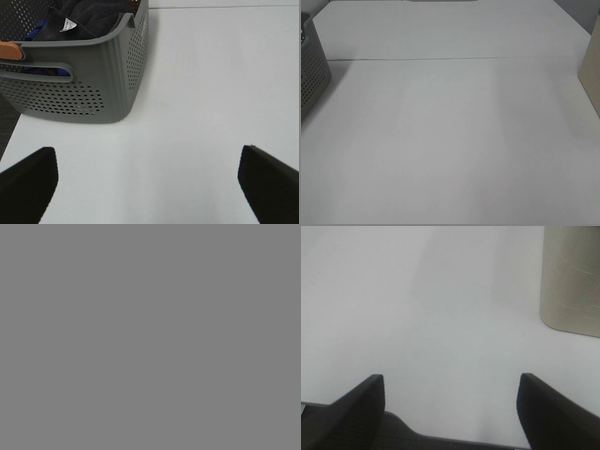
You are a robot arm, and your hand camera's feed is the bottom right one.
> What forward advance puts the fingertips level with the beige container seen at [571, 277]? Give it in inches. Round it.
about 8 in
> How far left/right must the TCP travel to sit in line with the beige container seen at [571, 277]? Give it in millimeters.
right 157 mm
